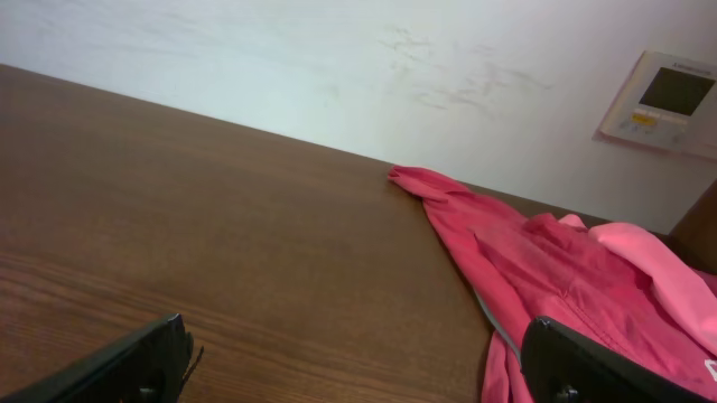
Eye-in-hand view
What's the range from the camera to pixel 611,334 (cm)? 30.7 cm.
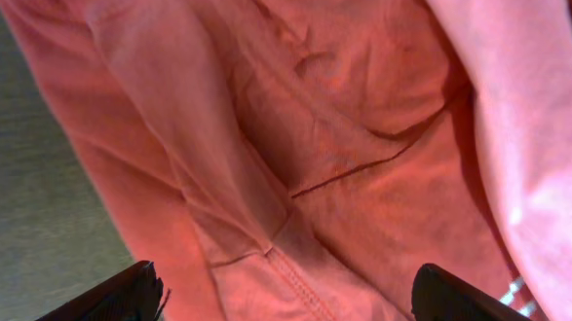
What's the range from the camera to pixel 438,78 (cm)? 16.2 cm.
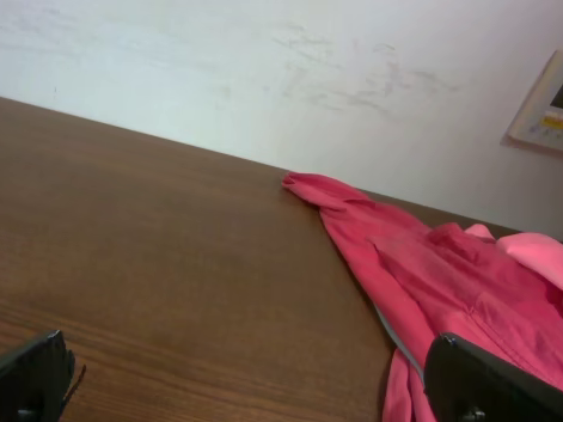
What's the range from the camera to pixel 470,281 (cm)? 38.8 cm.
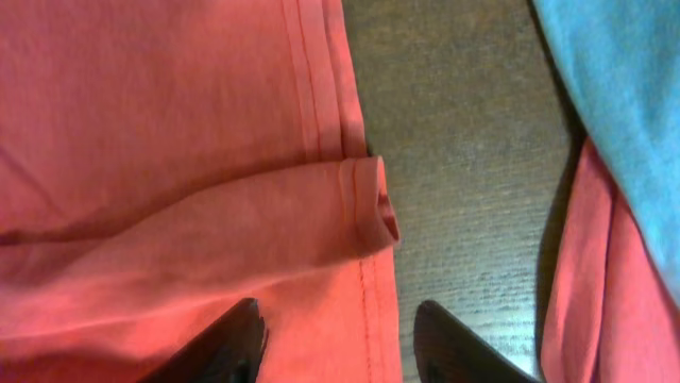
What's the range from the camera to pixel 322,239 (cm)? 12.8 cm.
